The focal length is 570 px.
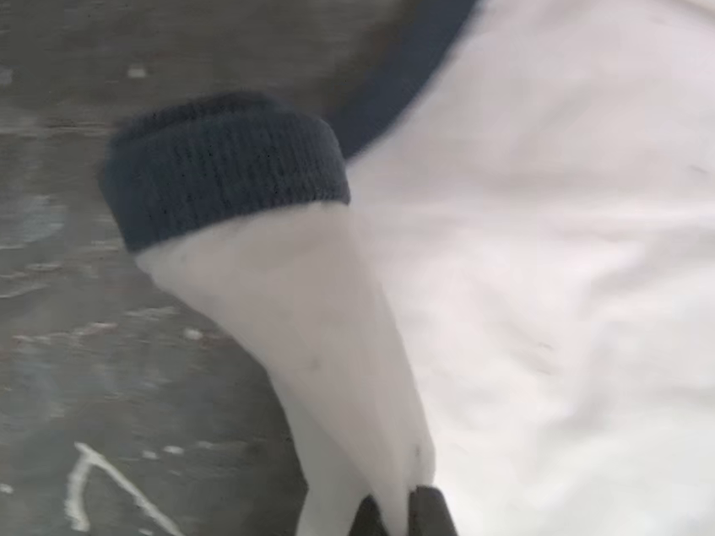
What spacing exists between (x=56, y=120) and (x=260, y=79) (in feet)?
0.207

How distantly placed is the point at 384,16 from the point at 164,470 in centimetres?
15.0

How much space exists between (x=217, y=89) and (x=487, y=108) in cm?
8.6

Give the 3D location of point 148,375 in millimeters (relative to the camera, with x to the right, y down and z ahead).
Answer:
(-63, 30, 183)

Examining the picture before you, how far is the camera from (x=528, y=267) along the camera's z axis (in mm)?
178

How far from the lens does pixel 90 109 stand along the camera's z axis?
0.179 metres

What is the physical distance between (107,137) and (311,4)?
0.074 metres

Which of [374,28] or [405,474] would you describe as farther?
[374,28]

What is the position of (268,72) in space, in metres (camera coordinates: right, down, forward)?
(-0.027, -0.058, 0.178)

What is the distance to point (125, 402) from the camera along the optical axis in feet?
0.602

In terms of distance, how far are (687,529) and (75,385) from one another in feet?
0.651

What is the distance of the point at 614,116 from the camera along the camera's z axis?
0.176 metres

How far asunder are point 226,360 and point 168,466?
0.035 metres

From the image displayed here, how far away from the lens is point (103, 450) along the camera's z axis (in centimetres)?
18.4

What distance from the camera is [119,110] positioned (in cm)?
17.9

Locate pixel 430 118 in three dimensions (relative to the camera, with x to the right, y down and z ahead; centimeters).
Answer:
(2.4, -4.5, 17.8)

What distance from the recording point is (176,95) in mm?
178

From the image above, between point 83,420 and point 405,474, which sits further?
point 83,420

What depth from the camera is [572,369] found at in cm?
18.0

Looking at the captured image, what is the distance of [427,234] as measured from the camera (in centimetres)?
17.9

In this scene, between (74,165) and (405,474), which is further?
(74,165)
